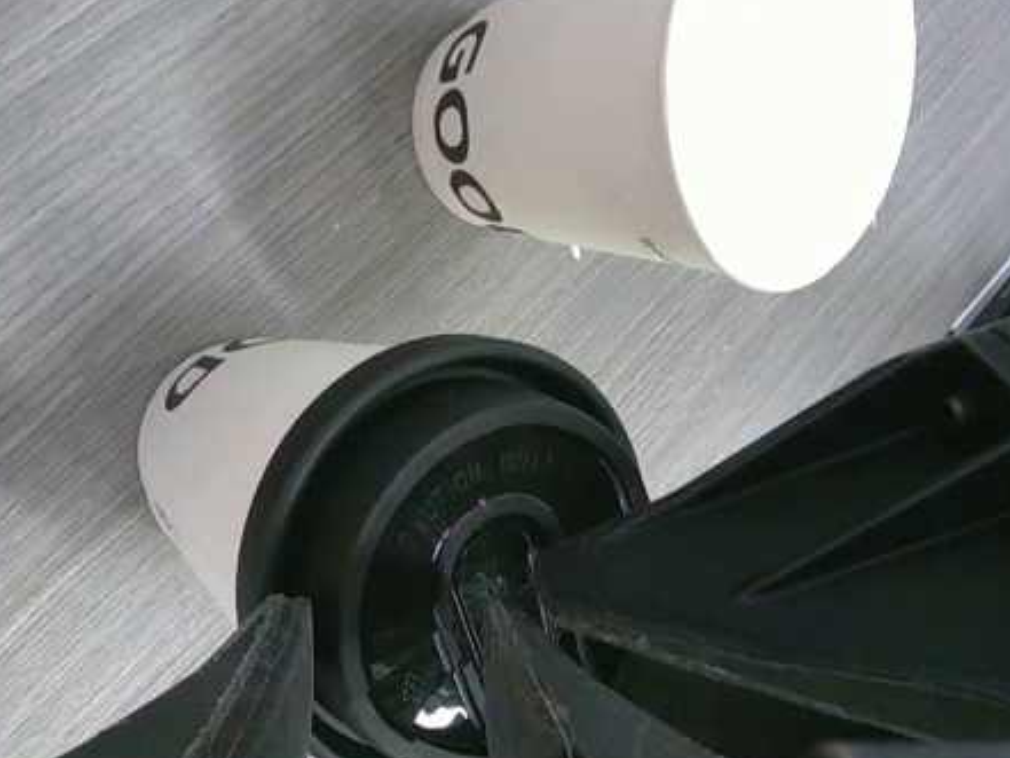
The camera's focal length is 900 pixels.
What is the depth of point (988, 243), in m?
0.477
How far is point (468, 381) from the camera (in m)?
0.168
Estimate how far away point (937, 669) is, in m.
0.118
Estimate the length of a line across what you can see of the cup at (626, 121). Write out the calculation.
Actual size ≈ 12.9 cm
Opposite edges: (415, 121), (908, 121)
Size in pixels = 908 - 415 = 493 px
